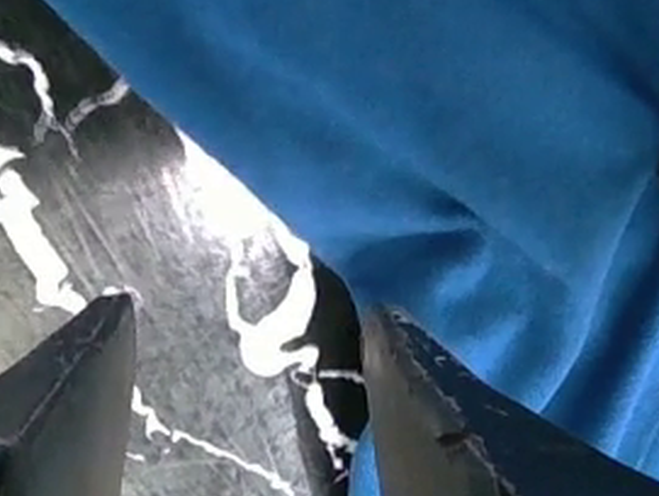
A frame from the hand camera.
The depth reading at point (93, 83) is 16.6 cm.
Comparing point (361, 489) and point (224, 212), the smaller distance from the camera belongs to point (224, 212).
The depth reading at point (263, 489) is 22.3 cm.
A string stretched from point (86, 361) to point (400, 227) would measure 8.5 cm.
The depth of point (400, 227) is 18.3 cm.
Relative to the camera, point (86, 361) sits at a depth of 11.1 cm.
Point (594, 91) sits 18.0 cm from the camera.
